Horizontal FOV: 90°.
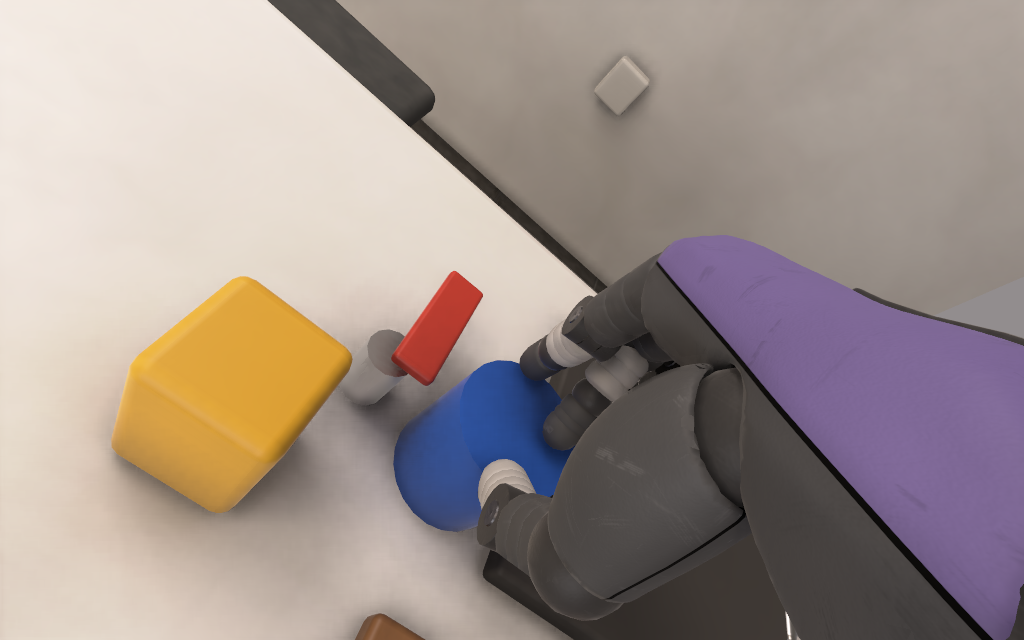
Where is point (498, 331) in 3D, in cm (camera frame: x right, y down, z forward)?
(-0.7, 0.6, 27.6)

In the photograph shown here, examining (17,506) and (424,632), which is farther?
(424,632)

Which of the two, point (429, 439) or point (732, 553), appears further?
point (732, 553)

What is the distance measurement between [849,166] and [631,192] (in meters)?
0.57

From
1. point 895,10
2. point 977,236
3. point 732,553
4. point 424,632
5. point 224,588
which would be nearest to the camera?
point 224,588

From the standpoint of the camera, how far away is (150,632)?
5.43 inches

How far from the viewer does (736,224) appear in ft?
5.13

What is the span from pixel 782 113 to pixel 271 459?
1.55m

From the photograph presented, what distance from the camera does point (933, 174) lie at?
132.6 cm

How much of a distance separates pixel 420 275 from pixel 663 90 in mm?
1360

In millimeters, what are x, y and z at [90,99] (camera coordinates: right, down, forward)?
(-164, -86, 201)

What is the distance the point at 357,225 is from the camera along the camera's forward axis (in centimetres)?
25.2

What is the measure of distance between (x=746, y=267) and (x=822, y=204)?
162.2 centimetres

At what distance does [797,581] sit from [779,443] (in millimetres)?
16

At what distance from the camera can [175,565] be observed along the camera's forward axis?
0.15 metres

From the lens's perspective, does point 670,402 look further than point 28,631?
No

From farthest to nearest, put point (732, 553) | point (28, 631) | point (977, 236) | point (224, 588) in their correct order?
point (977, 236), point (732, 553), point (224, 588), point (28, 631)

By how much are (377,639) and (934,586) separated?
157mm

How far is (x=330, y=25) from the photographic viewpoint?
0.61 metres

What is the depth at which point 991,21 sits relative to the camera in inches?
43.88

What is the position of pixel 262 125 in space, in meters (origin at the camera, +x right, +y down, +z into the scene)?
(-0.119, -0.093, 0.247)

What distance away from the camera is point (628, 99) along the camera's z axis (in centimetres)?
140.3

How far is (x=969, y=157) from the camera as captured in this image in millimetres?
1279
